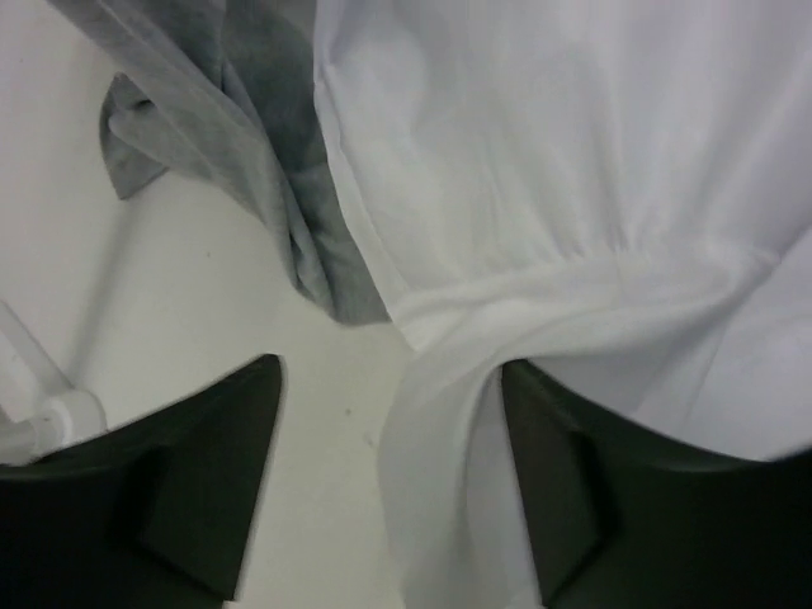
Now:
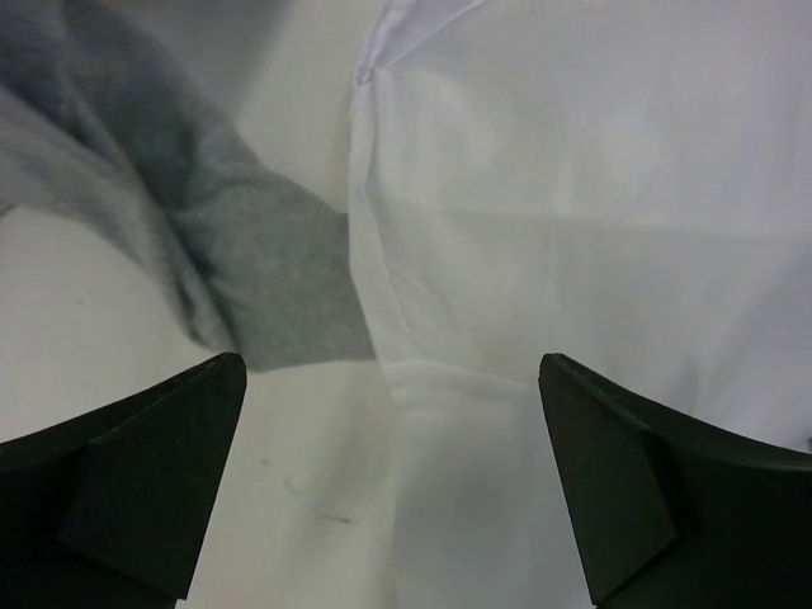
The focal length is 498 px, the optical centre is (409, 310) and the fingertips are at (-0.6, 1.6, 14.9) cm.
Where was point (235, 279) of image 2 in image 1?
[338, 236]
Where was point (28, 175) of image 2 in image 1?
[181, 130]
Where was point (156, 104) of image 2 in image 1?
[288, 80]
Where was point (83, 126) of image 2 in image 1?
[229, 84]
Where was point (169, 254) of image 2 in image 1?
[285, 204]
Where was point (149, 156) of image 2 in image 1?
[277, 125]
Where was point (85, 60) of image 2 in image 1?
[235, 42]
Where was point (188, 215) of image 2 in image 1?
[304, 176]
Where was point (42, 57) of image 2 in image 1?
[206, 22]
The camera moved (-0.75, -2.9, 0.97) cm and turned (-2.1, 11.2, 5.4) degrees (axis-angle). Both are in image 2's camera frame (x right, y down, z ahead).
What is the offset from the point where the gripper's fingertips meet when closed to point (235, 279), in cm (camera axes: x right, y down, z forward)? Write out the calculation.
Same point in image 1: (338, 236)
Lens distortion: small
Corrected for the turn = (338, 236) rotated by (2.1, -11.2, -5.4) degrees = (226, 225)
Parallax in y = 225 - 279 = -54 px
Pixels from centre = 225 - 310 = -85 px
Depth = (focal length · move down - pixels from centre · move ahead) / parallax = (498 · (-2.9) - (-85) · 0.97) / (-54) = (-1444.2 - (-82.45)) / (-54) = -1361.75 / (-54) = 25.2 cm
Right of the camera = (x - centre x) · depth / focal length = (235 - 409) · 25.2 / 498 = -8.8 cm
Down from the camera = (y - centre y) · depth / focal length = (279 - 310) · 25.2 / 498 = -1.6 cm
Offset = (right, down, depth) - fingertips = (-8.8, -1.6, 25.2) - (-0.6, 1.6, 14.9) = (-8.2, -3.2, 10.3) cm
Is that point where the fingertips would close? no
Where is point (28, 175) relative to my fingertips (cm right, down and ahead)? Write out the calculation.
Same point in image 1: (181, 130)
Lens distortion: small
Corrected for the turn = (181, 130) rotated by (2.1, -11.2, -5.4) degrees = (25, 115)
Parallax in y = 115 - 175 = -60 px
Pixels from centre = 115 - 310 = -195 px
Depth = (focal length · move down - pixels from centre · move ahead) / parallax = (498 · (-2.9) - (-195) · 0.97) / (-60) = (-1444.2 - (-189.15)) / (-60) = -1255.05 / (-60) = 20.9 cm
Right of the camera ≈ -16.3 cm
Down from the camera ≈ -5.7 cm
Offset = (right, down, depth) - fingertips = (-16.3, -5.7, 20.9) - (-0.6, 1.6, 14.9) = (-15.7, -7.3, 6.0) cm
Is that point where the fingertips would close? no
